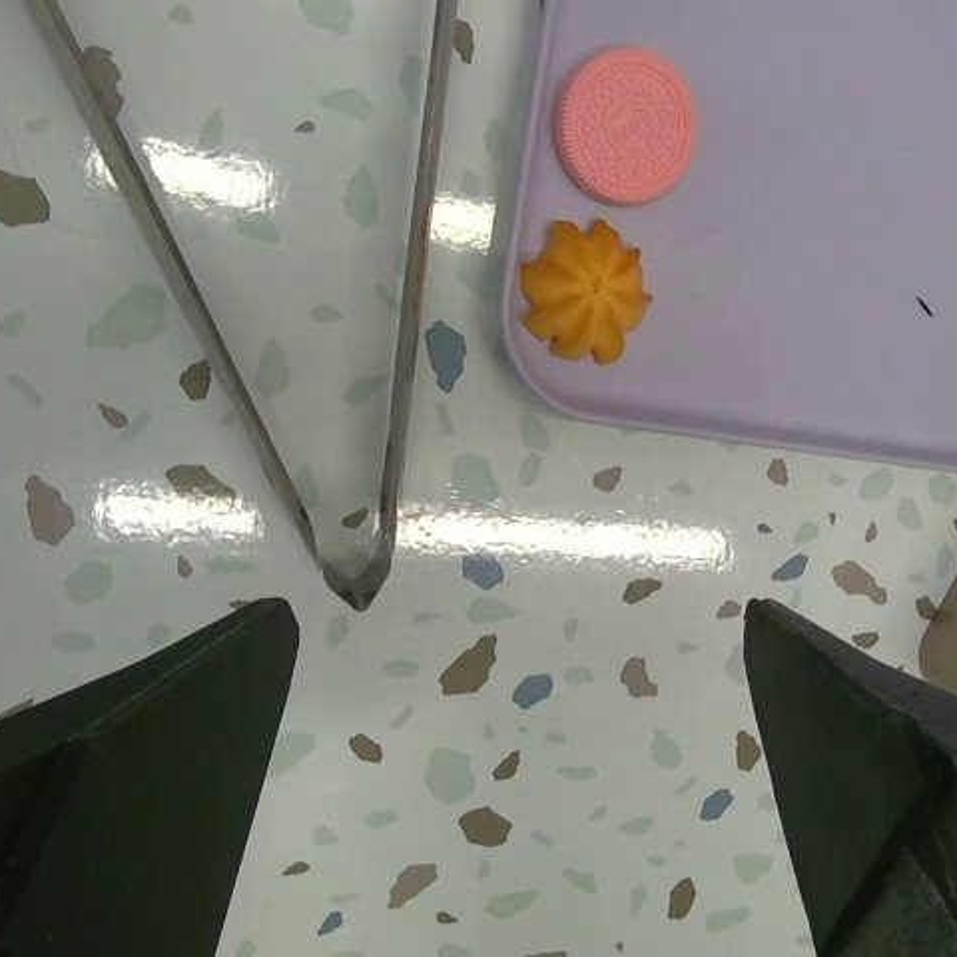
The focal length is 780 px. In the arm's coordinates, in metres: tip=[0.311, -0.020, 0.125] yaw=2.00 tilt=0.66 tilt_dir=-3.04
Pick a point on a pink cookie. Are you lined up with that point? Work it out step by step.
Pink cookie: pixel (629, 110)
Going straight down, the gripper lands at: (444, 485)
Error right in the image ≈ 0.056 m
Error up in the image ≈ 0.116 m
Image right, in the arm's axes = (cos(yaw), sin(yaw)) = (cos(2.00), sin(2.00)) = (-0.416, 0.909)
Image up, in the arm's axes = (-sin(yaw), cos(yaw)) = (-0.909, -0.416)
Move = error right × image right + error up × image up = 0.056 × (-0.416, 0.909) + 0.116 × (-0.909, -0.416) = (-0.129, 0.003) m
New position = tip + move = (0.311, -0.020) + (-0.129, 0.003) = (0.182, -0.017) m
Length of the move = √((-0.129)² + 0.003²) = 0.129 m
Lined up (within 0.02 m)? 0.129 ≥ 0.02, so no
